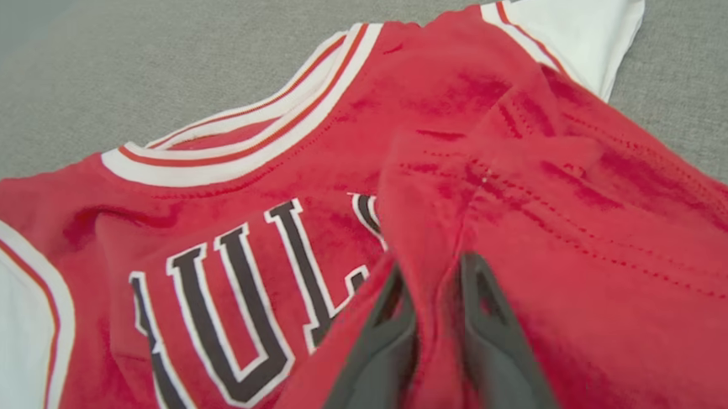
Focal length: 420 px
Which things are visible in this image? A red and white jersey, a grey surface and a pair of dark gripper fingers are visible.
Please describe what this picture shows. The picture shows a gripper grasping a bunched fold of a red garment with white trim and black lettering, which lies on a grey surface.
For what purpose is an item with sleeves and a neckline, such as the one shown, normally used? Wearing on the upper body.
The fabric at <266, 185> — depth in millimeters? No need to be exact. 188 mm
